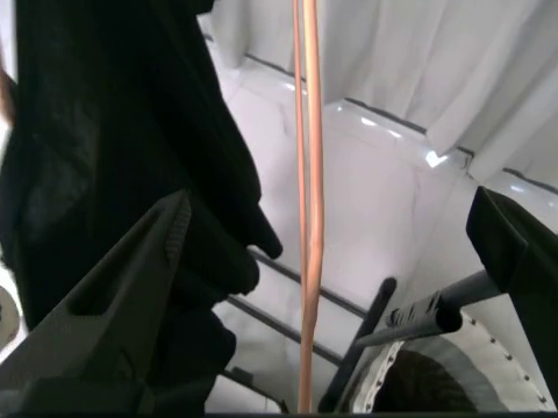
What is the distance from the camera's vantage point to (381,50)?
1079 mm

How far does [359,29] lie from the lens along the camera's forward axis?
1.047m

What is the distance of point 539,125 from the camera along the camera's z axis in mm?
859

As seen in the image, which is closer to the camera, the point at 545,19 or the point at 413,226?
the point at 545,19

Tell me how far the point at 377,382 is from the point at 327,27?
911mm

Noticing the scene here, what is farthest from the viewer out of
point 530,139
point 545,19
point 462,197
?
point 462,197

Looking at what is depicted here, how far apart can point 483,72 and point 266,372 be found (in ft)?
3.091

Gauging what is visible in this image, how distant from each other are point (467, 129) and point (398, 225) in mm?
338

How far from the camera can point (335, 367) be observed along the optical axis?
0.998m

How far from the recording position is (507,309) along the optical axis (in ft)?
3.296

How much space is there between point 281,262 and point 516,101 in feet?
2.443

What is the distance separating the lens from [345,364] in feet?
3.237

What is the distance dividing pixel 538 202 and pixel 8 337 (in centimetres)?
137.3

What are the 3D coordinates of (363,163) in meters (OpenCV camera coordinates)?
(0.272, -0.147, 1.203)

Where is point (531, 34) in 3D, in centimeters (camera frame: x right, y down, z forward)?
(53.1, -36.8, 75.5)

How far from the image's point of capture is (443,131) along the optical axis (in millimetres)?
1092

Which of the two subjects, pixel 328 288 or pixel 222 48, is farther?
pixel 222 48

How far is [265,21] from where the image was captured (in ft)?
3.951

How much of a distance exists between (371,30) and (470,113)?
1.167 ft

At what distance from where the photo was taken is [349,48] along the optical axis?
109.8cm

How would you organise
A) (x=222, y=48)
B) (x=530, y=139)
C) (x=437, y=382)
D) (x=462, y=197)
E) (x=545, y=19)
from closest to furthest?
1. (x=545, y=19)
2. (x=437, y=382)
3. (x=530, y=139)
4. (x=462, y=197)
5. (x=222, y=48)

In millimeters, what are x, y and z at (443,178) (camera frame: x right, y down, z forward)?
(521, -97, 1164)

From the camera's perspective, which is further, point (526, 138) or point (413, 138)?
point (413, 138)
